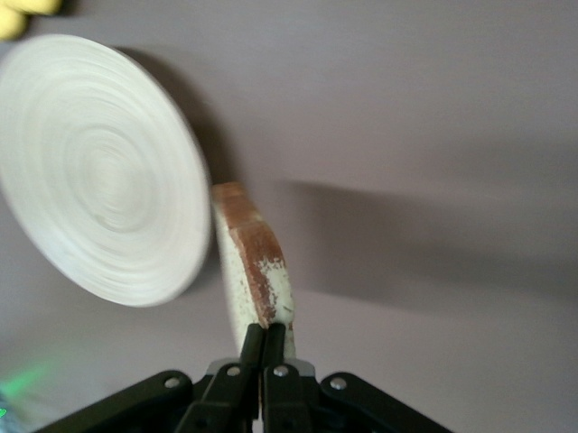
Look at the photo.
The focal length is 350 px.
**Please give distance of the plate at 95,166 from the bread at 257,271.
a. 544 mm
b. 117 mm
c. 196 mm
d. 326 mm**
d

**Between the bread at 257,271 and pixel 462,96, what's closest to the camera?
a. pixel 462,96
b. the bread at 257,271**
b

**Which is at less depth: the plate at 95,166 or pixel 350,179?
a. pixel 350,179
b. the plate at 95,166**
a

